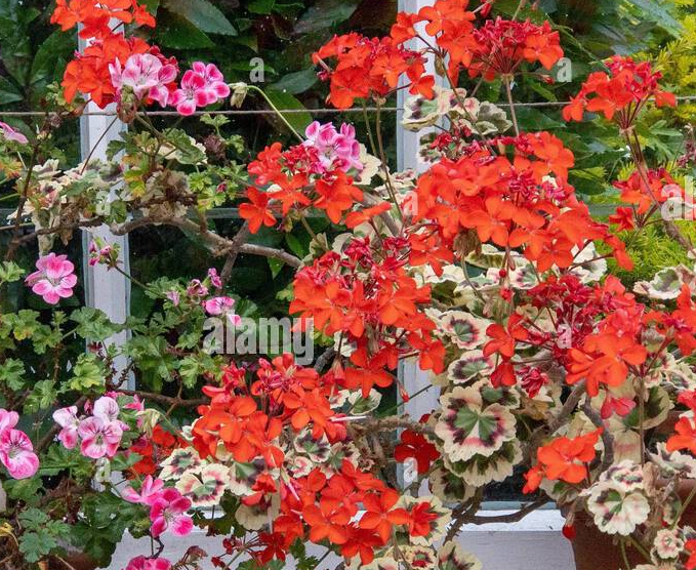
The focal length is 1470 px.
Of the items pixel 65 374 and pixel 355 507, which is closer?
pixel 355 507

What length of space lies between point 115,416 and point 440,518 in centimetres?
51

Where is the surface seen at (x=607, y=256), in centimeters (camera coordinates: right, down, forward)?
(47, -5, 272)

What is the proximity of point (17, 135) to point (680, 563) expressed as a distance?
125 cm

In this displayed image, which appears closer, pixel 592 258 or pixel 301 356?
pixel 592 258

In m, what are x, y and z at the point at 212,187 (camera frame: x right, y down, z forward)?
(-0.21, -0.15, 2.33)

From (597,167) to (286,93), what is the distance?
0.61 metres

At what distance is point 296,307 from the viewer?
1891 millimetres

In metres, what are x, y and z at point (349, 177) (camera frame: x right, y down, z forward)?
(0.00, -0.16, 2.21)

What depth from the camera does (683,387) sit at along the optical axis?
2.00 metres

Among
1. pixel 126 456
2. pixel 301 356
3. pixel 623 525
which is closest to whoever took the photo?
pixel 623 525

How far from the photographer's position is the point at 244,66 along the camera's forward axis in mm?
2788

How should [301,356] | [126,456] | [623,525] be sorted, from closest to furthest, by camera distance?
[623,525] → [126,456] → [301,356]

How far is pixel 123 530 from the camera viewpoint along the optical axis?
2249mm

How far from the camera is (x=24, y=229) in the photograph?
9.03 ft

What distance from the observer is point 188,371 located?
2.30m

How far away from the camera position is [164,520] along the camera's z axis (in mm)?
2083

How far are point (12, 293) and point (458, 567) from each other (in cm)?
119

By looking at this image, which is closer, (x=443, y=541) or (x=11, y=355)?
(x=443, y=541)

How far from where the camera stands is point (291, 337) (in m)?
2.73

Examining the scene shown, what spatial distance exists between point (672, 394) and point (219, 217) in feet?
2.95

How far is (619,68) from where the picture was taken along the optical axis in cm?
207

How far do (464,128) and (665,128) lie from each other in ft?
2.35
